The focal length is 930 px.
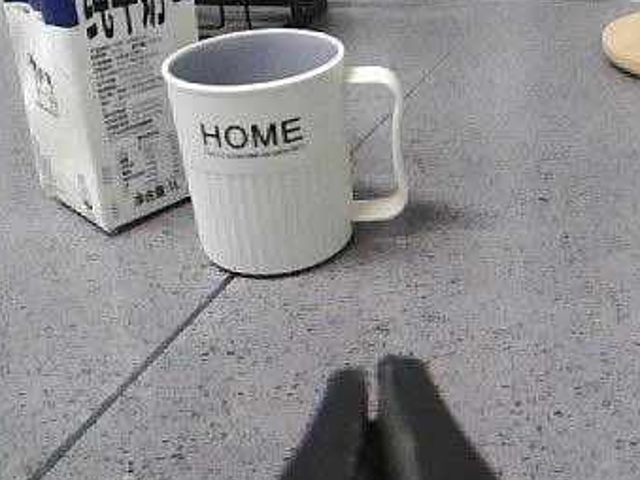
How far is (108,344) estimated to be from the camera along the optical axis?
0.405m

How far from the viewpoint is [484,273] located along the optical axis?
421 mm

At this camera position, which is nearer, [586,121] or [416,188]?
[416,188]

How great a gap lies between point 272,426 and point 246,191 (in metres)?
0.111

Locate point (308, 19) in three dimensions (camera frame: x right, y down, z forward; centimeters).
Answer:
(-1.0, -18.6, 77.8)

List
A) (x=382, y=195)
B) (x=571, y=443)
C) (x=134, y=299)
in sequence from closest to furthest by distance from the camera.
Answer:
(x=571, y=443), (x=134, y=299), (x=382, y=195)

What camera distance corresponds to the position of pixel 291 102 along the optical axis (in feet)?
1.291

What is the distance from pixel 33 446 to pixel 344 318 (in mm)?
132

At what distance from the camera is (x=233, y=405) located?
36.1 centimetres

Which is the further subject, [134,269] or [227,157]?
[134,269]

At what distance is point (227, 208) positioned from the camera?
16.59 inches

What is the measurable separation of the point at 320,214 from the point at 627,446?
0.562 feet

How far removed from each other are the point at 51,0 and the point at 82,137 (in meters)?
0.067

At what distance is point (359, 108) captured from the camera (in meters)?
0.607

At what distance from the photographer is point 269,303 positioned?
0.418 meters

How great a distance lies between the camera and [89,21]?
0.434m

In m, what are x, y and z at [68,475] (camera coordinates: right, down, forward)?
(-0.088, 0.082, 0.340)

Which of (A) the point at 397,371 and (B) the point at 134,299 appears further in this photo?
(B) the point at 134,299

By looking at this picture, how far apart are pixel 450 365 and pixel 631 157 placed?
0.207m

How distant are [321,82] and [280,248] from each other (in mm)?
80

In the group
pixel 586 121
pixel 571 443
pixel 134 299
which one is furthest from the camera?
pixel 586 121

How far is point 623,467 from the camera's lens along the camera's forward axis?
1.022 ft

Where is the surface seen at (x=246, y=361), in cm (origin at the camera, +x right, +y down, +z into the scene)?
(-3.0, 4.9, 38.4)
